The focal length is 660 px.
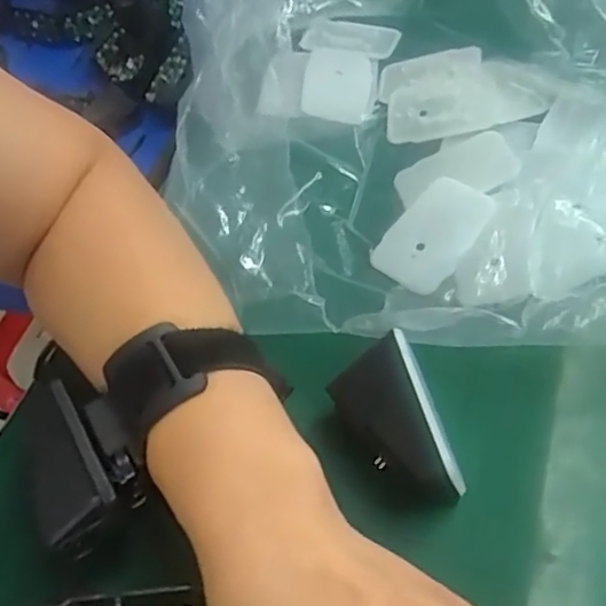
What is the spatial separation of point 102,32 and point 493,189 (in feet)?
1.98

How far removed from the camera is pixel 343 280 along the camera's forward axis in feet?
1.15

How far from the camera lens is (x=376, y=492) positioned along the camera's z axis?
0.28m

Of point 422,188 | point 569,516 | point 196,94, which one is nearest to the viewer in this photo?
point 569,516

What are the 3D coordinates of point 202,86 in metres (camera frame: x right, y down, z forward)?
(-0.050, -0.108, 0.331)

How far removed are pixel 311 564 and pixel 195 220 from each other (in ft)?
0.58

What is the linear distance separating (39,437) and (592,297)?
23.7cm

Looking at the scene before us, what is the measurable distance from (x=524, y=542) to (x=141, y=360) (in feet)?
0.55

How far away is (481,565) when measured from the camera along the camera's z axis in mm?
261

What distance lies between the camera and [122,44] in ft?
2.51

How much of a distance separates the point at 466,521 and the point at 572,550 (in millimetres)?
43

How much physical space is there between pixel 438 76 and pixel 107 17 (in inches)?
20.57

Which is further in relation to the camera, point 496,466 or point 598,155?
point 598,155

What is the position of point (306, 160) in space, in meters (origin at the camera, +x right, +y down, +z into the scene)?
(0.002, -0.085, 0.392)

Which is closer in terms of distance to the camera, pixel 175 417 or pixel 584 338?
pixel 175 417

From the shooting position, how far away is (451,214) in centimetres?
35.4

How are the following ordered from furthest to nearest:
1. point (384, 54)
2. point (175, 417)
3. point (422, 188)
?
1. point (384, 54)
2. point (422, 188)
3. point (175, 417)

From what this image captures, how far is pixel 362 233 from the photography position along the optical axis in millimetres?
370

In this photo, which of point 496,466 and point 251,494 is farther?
point 496,466

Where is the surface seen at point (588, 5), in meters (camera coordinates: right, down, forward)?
(0.144, -0.151, 0.320)

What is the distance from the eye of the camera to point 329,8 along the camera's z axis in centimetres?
44.8

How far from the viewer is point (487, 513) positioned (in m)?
0.27

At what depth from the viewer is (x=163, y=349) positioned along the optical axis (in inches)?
9.94
